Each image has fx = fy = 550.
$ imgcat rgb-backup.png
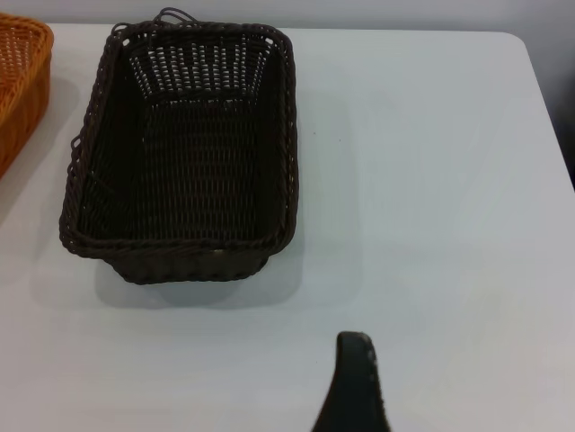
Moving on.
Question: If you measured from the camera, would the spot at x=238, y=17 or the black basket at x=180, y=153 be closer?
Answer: the black basket at x=180, y=153

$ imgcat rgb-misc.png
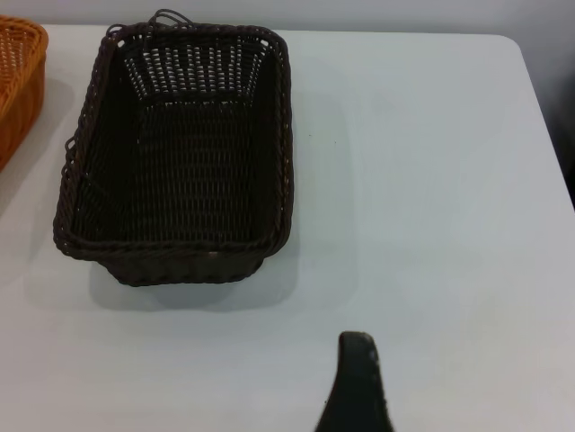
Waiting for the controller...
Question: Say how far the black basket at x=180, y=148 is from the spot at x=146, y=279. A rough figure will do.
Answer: 18 cm

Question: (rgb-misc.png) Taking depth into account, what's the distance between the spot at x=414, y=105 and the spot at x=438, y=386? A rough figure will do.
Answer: 36 cm

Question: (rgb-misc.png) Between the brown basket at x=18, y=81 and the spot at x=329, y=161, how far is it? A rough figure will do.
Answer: 35 cm

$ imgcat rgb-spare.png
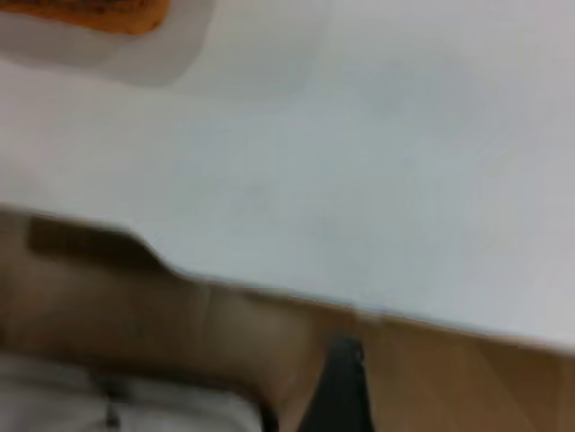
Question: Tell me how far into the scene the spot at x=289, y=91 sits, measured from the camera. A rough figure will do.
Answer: 47 cm

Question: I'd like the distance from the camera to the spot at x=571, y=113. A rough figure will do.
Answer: 47 cm

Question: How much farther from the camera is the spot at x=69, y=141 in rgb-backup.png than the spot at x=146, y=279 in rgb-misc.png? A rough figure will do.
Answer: 12 cm

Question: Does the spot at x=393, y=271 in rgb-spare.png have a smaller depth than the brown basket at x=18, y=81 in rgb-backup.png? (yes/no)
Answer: yes

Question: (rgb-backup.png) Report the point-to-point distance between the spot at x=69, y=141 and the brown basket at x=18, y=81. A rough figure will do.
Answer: 9 cm

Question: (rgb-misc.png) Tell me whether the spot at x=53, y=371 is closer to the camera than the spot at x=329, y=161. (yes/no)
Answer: yes

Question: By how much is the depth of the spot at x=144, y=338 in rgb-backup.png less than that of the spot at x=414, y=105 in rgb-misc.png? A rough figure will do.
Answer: 18 cm

